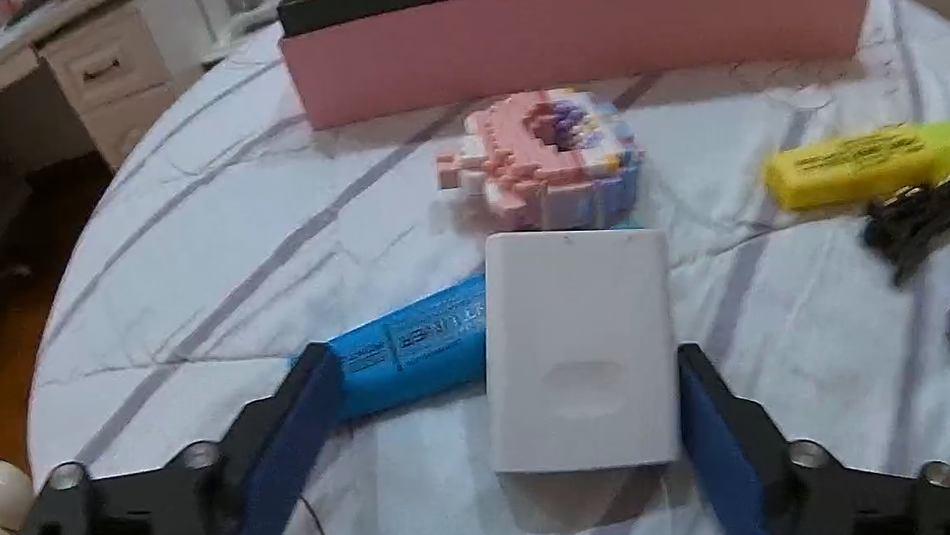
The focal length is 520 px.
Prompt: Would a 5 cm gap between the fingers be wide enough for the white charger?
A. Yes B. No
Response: A. Yes

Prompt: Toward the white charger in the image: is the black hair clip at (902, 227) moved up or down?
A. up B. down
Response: B. down

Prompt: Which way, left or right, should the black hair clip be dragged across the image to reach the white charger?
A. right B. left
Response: B. left

